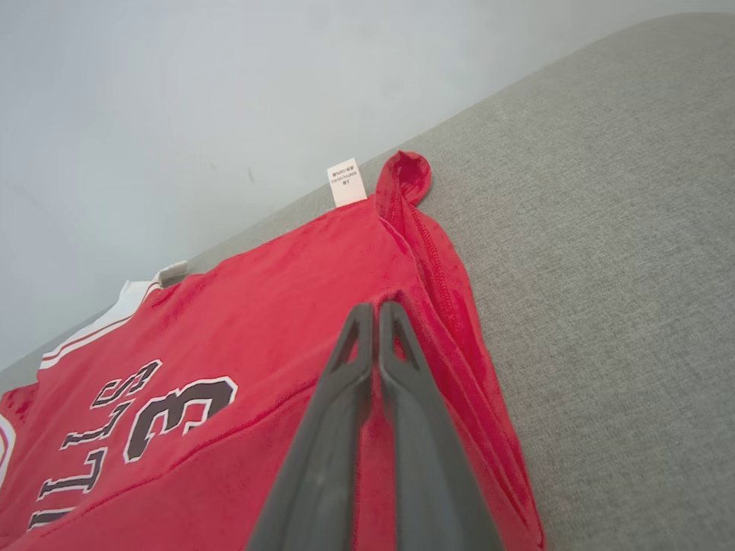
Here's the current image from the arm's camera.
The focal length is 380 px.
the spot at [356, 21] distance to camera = 0.436 m.
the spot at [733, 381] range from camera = 0.114 m.
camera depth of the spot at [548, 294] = 0.168 m.
